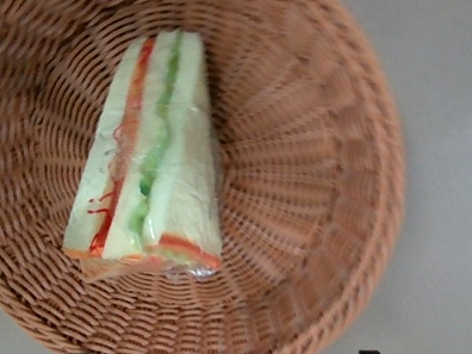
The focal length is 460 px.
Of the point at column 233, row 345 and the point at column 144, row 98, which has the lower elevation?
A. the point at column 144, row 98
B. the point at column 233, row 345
B
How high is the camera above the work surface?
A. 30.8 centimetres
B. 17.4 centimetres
A
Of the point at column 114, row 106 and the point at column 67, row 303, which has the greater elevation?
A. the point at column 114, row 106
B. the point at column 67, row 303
A
